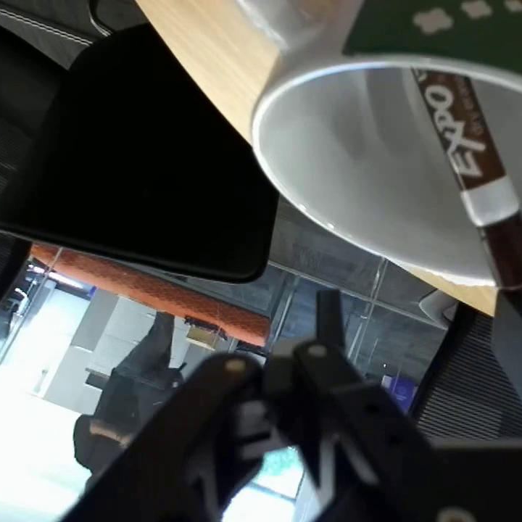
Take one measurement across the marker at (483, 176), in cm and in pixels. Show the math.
Real size ≈ 1.3 cm
Edges: (458, 187), (505, 168)
Size in pixels = √((505 − 458)² + (187 − 168)²) = 51 px
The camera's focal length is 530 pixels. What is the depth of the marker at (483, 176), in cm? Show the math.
Distance = focal length × real size / size in pixels = 530 × 1.3 / 51 = 13.5 cm
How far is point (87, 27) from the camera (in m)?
1.634
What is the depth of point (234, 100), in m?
0.303
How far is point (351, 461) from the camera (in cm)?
8.9
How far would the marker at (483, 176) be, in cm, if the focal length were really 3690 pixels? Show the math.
Distance = focal length × real size / size in pixels = 3690 × 1.3 / 51 = 94.1 cm
